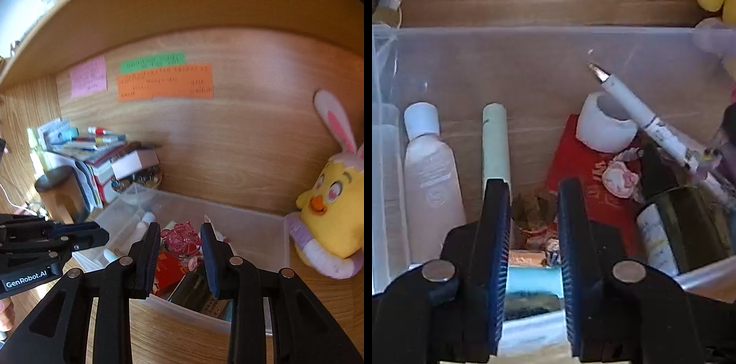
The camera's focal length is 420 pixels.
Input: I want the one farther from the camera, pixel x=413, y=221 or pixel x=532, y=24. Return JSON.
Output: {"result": "pixel x=532, y=24"}
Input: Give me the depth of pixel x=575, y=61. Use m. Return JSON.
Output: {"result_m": 0.252}
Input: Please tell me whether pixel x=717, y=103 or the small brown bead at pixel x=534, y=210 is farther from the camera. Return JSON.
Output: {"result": "pixel x=717, y=103"}
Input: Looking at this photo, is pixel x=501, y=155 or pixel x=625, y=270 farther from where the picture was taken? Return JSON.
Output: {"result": "pixel x=501, y=155"}
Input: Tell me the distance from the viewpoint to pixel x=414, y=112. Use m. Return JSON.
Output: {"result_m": 0.238}
